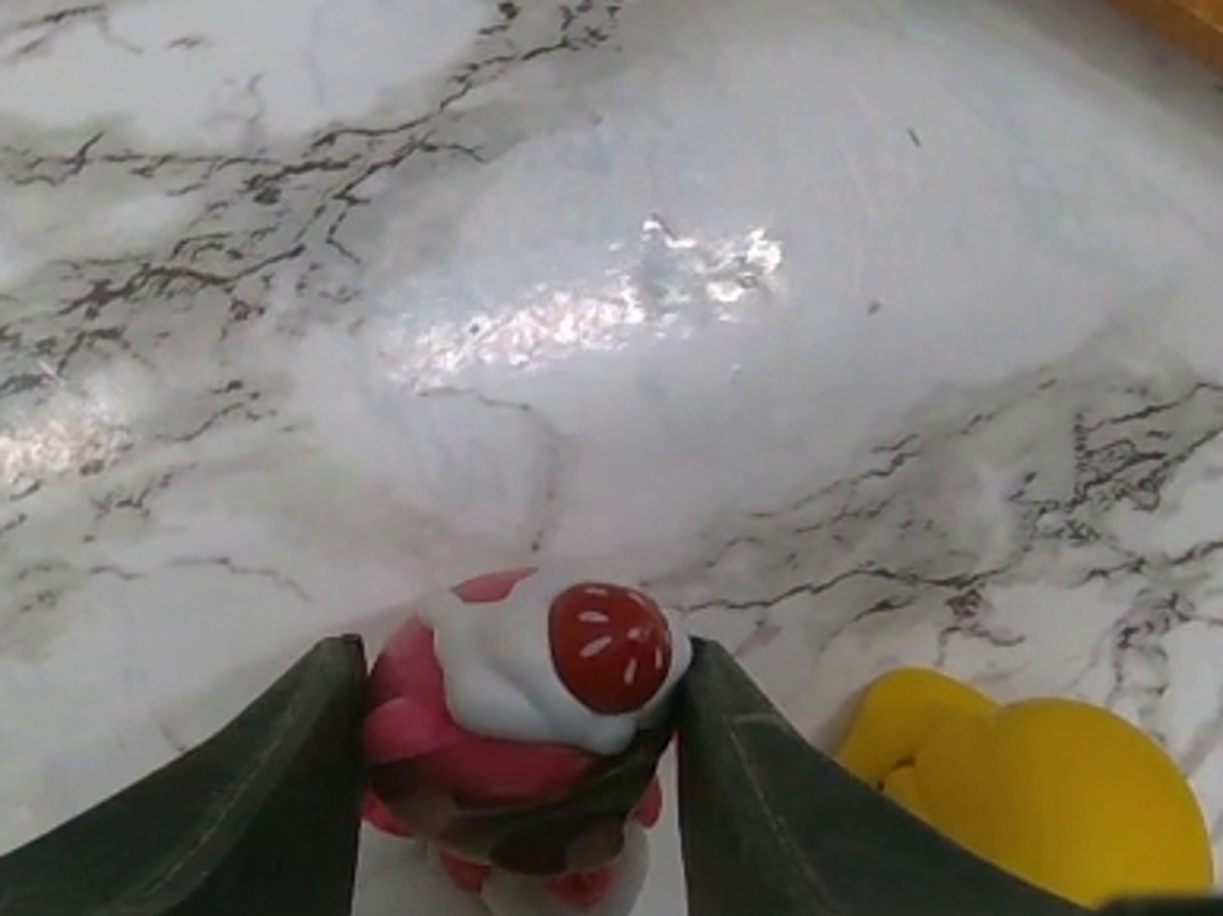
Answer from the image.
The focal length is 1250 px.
A gripper closing on the pink bear toy needs an opening of about 3 cm.
